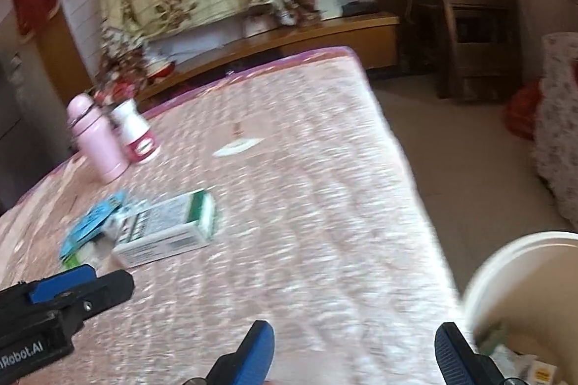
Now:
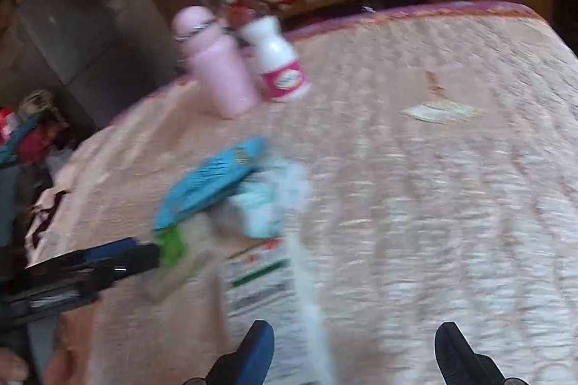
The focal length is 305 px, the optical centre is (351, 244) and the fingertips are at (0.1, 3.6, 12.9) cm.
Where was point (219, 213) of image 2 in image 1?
[98, 236]
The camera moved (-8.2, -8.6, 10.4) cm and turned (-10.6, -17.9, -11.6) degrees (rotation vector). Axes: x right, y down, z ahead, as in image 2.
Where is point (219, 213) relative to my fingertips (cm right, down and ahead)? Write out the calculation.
Same point in image 1: (98, 236)
Lens distortion: too large to triangulate
Depth by eye ≈ 20.7 cm
Right of the camera ≈ -9.7 cm
Down from the camera ≈ -2.3 cm
From the fingertips = (right, down, depth) − fingertips = (-9.7, -2.3, 20.7) − (0.1, 3.6, 12.9) = (-9.8, -5.9, 7.8) cm
Would closing now pinch that exact spot? no
